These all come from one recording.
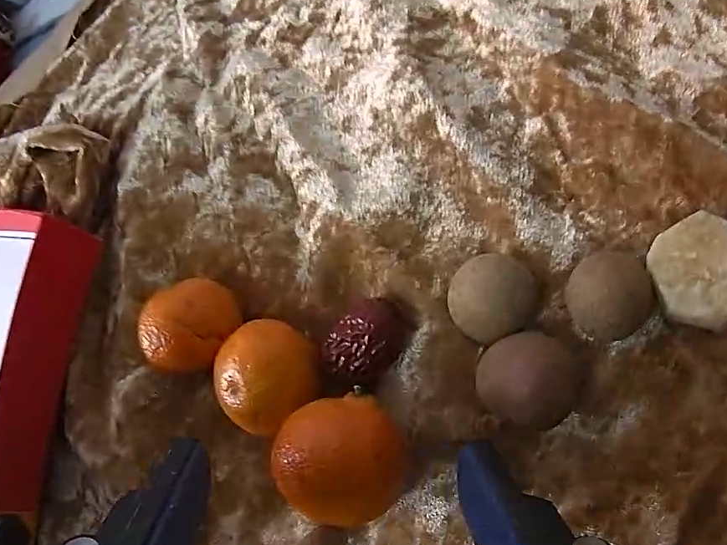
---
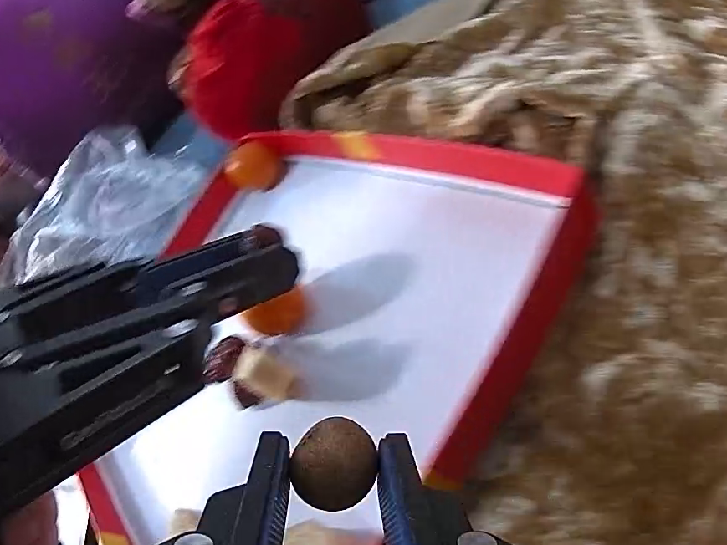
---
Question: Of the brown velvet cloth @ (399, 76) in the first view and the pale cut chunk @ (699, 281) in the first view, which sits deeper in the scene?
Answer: The brown velvet cloth.

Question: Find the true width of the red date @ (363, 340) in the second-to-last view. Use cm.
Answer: 1.9 cm.

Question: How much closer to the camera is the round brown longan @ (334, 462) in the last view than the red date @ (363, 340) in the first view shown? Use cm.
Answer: 2.4 cm.

